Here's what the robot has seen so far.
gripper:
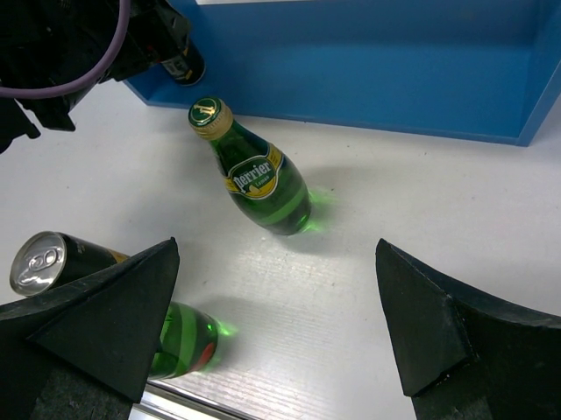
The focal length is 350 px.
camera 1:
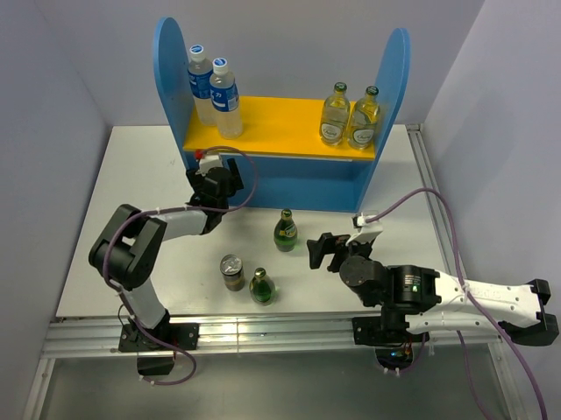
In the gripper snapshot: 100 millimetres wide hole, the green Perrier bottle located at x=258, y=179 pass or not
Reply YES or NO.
YES
